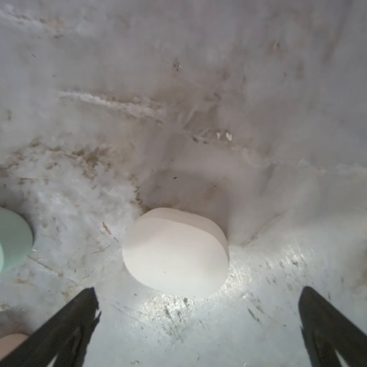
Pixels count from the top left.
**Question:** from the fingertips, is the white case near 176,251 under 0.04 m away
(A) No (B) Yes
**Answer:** B

